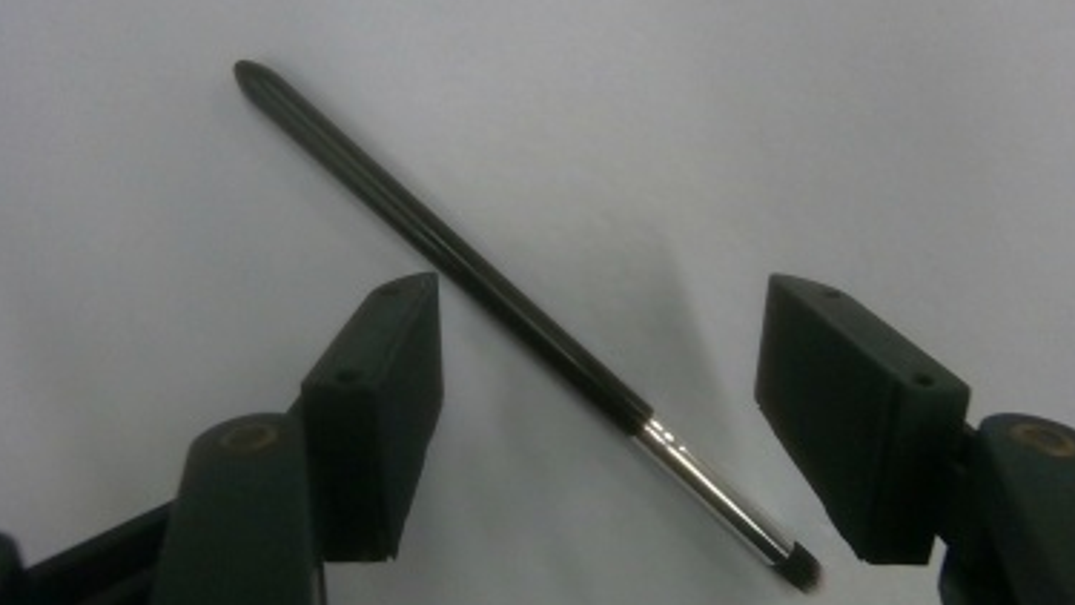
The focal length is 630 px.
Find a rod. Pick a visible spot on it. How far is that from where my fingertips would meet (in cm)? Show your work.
Where the fingertips would meet: at (593, 311), depth ≈ 11.2 cm
Rod: at (626, 411), depth ≈ 13.1 cm
Forward = object depth − fingertip depth = 13.1 − 11.2 = 1.9 cm
Right of the fingertips ≈ 0.8 cm
Down from the fingertips ≈ 2.2 cm
Distance = √(forward² + right² + down²) = √(1.9² + 0.8² + 2.2²) = 3.0 cm
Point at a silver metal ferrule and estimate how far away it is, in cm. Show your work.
Pixel: (657, 440)
Edge pixels: (643, 427), (784, 558)
Apparent span = √((784 − 643)² + (558 − 427)²) = 192 px
Physical span ≈ 4.3 cm
Depth = focal length × physical span ÷ apparent span = 630 × 4.3 ÷ 192 = 14.1 cm
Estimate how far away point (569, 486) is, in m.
0.14
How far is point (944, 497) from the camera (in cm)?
6.9
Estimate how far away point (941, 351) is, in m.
0.14
